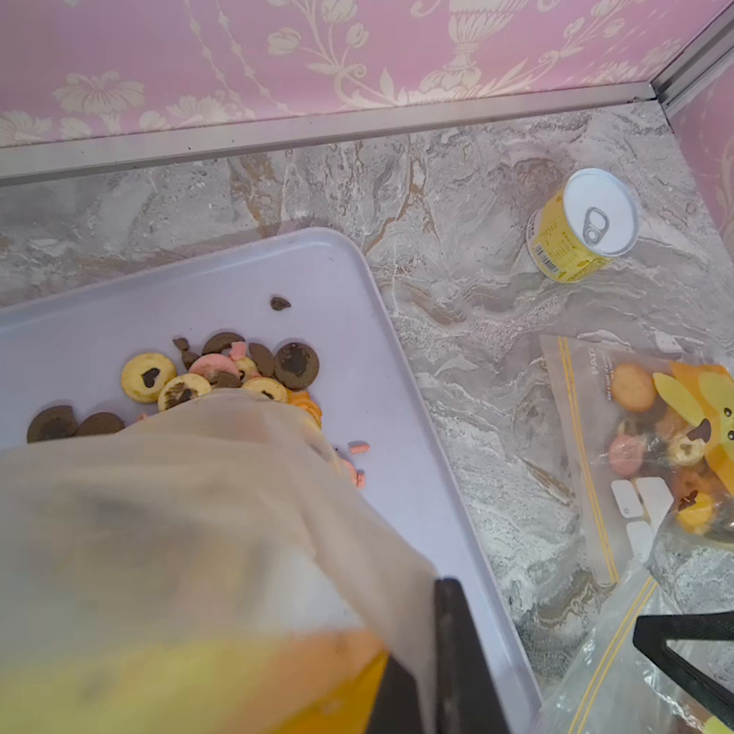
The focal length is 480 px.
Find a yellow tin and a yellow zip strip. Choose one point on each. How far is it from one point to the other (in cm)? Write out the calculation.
Yellow tin: at (582, 230), depth ≈ 39.0 cm
Yellow zip strip: at (563, 343), depth ≈ 41.8 cm
Difference across the image ≈ 8.7 cm
Depth difference = 41.8 − 39.0 = 2.8 cm
Distance = √(difference across the image² + depth difference²) = √(8.7² + 2.8²) = 9.1 cm
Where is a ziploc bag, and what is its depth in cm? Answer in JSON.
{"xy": [664, 450], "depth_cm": 40.2}
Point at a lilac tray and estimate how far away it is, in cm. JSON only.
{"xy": [19, 358], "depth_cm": 28.3}
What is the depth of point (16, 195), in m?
0.308
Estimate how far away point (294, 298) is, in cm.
35.0
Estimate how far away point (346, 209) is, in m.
0.388
